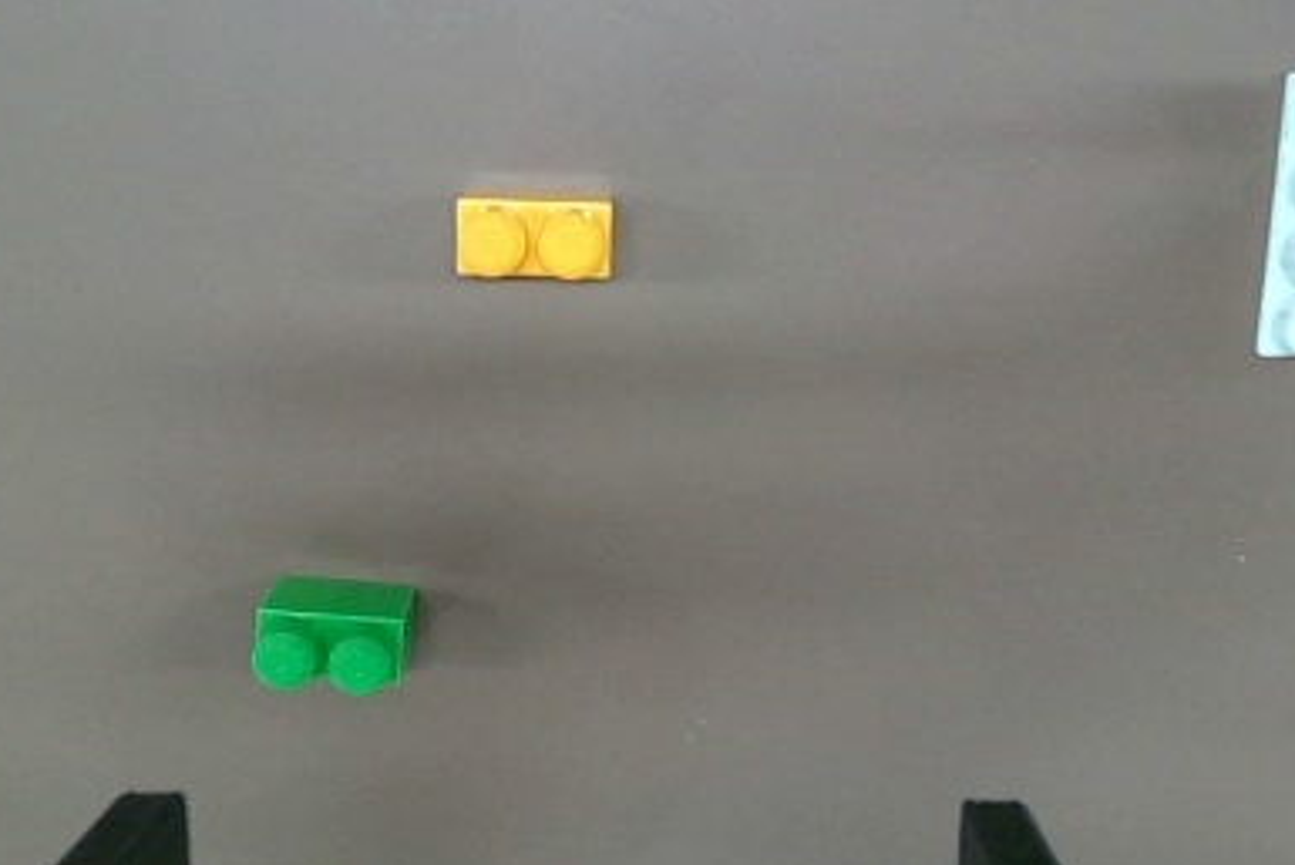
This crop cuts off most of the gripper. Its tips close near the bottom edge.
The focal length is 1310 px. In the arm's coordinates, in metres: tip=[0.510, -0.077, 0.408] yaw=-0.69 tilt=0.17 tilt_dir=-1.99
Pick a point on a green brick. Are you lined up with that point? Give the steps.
Green brick: at (341, 631)
Where the gripper would land: (595, 265)
Error right in the picture ≈ -0.114 m
Error up in the picture ≈ -0.157 m
Picture right, in the arm's axes = (cos(yaw), sin(yaw)) = (cos(-0.69), sin(-0.69)) = (0.771, -0.637)
Picture up, in the arm's axes = (-sin(yaw), cos(yaw)) = (0.637, 0.771)
Move = error right * picture right + error up * picture up = -0.114 * (0.771, -0.637) + (-0.157) * (0.637, 0.771) = (-0.188, -0.048) m
Target = tip + move = (0.510, -0.077) + (-0.188, -0.048) = (0.322, -0.125) m
Distance to move = sqrt((-0.188)^2 + (-0.048)^2) = 0.194 m
Lined up (within 0.02 m)? 0.194 >= 0.02, so no
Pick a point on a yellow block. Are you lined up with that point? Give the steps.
Yellow block: at (512, 237)
Where the gripper would land: (595, 265)
Error right in the picture ≈ -0.032 m
Error up in the picture ≈ 0.012 m
Picture right, in the arm's axes = (cos(yaw), sin(yaw)) = (cos(-0.69), sin(-0.69)) = (0.771, -0.637)
Picture up, in the arm's axes = (-sin(yaw), cos(yaw)) = (0.637, 0.771)
Move = error right * picture right + error up * picture up = -0.032 * (0.771, -0.637) + 0.012 * (0.637, 0.771) = (-0.017, 0.030) m
Target = tip + move = (0.510, -0.077) + (-0.017, 0.030) = (0.493, -0.047) m
Distance to move = sqrt((-0.017)^2 + 0.030^2) = 0.034 m
Lined up (within 0.02 m)? 0.034 >= 0.02, so no
